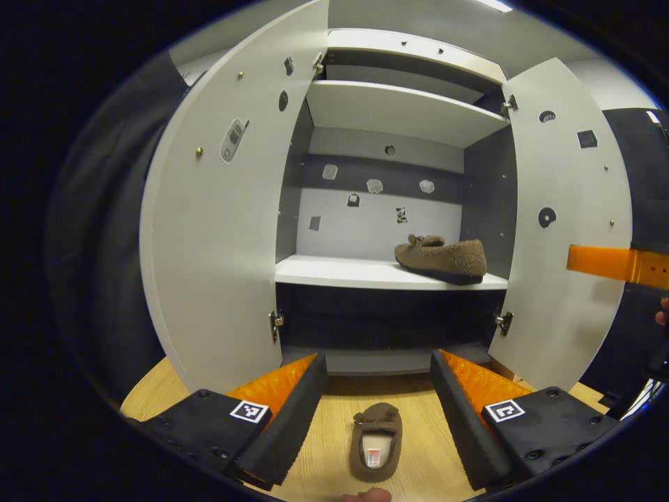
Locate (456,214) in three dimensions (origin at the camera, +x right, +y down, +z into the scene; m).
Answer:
(0.409, -0.146, 0.669)

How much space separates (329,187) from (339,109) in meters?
0.276

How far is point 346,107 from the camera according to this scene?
0.485m

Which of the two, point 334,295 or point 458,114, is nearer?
point 458,114

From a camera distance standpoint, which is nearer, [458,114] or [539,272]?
[539,272]

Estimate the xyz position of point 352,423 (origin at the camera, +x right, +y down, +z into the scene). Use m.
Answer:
(0.012, 0.385, 0.315)

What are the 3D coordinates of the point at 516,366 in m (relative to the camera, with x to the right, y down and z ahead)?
(0.332, 0.256, 0.264)

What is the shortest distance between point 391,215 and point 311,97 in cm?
46.8

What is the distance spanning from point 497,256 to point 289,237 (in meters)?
0.526

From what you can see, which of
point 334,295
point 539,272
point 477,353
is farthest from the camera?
point 334,295

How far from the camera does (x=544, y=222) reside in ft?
0.855

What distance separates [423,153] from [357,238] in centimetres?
39.3

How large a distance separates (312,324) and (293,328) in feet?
0.185

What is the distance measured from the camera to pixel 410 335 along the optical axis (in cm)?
49.6

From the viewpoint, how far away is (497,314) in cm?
37.5

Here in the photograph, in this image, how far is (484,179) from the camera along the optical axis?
48.9cm

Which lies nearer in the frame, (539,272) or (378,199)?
(539,272)

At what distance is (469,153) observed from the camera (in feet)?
1.832

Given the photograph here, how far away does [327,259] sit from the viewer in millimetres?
613

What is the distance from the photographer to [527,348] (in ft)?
0.829

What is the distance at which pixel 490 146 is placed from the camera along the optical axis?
0.444 meters

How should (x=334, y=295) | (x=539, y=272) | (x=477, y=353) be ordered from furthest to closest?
(x=334, y=295) → (x=477, y=353) → (x=539, y=272)

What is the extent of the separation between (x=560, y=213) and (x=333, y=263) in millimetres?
500
